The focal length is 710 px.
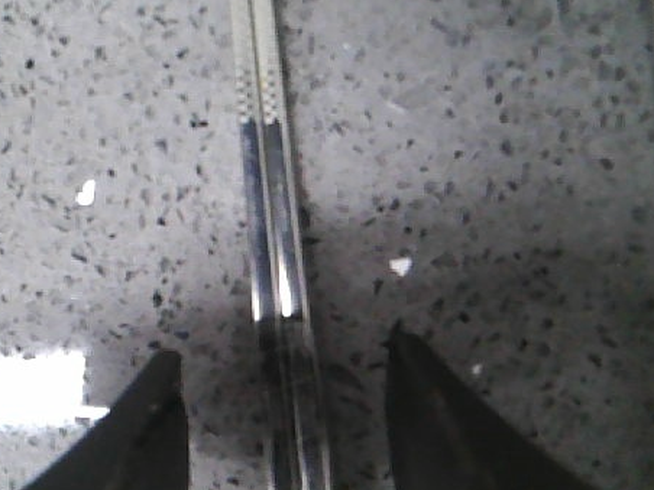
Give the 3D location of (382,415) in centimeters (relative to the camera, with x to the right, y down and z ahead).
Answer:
(1.0, 3.0, 13.0)

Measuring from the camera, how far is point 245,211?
127mm

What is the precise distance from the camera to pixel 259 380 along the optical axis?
0.427ft

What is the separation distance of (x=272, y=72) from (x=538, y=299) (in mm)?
61

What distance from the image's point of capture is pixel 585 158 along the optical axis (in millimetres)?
124

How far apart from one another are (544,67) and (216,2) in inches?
2.28

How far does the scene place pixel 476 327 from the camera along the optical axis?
0.128 meters

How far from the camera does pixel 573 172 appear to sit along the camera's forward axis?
0.124 meters

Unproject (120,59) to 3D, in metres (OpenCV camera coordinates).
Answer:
(-0.037, -0.034, 0.125)

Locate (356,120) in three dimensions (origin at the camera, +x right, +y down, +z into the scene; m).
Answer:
(0.005, -0.022, 0.125)

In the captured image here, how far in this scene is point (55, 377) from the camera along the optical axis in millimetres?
132

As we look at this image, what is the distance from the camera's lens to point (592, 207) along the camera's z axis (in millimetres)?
125

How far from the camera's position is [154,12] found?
0.408 ft

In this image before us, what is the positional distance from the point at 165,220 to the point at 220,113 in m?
0.022

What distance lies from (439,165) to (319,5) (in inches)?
1.38

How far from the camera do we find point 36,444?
133 mm

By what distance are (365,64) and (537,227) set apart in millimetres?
41

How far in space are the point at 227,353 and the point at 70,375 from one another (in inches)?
1.18
